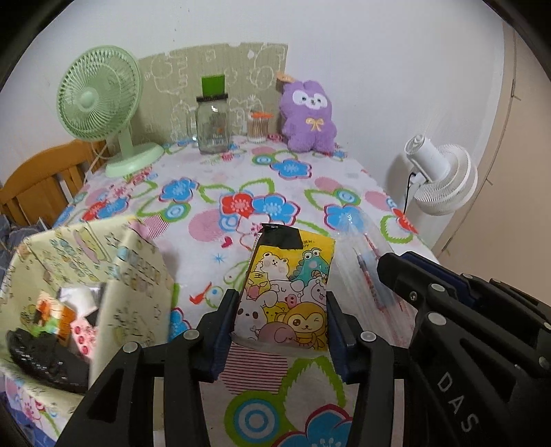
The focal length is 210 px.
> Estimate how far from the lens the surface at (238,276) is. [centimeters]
about 22.4 centimeters
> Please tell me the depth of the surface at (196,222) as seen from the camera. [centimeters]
about 27.9 centimeters
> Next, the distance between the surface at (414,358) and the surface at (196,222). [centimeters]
about 28.4 centimeters
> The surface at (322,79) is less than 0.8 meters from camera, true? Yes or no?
yes
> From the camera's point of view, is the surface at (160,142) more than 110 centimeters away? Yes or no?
no
